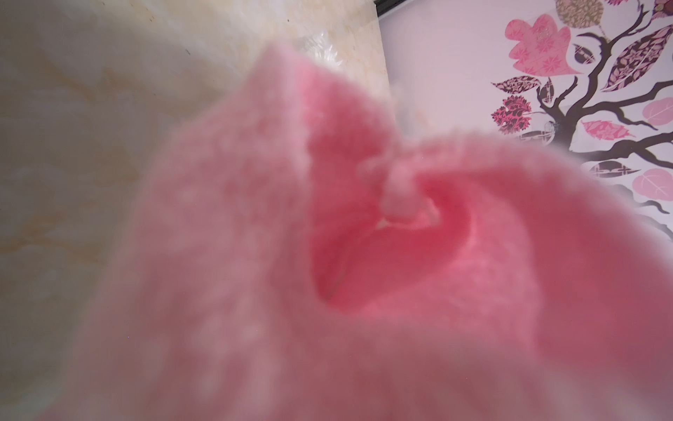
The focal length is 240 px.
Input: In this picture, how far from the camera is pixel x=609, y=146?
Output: 20 inches
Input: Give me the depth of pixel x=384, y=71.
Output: 25 inches
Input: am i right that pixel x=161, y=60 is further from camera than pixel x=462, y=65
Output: no
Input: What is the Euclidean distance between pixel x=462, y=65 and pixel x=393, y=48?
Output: 8 inches
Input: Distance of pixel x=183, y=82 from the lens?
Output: 7 inches
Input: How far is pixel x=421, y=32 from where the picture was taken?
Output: 26 inches
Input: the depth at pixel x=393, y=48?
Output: 28 inches
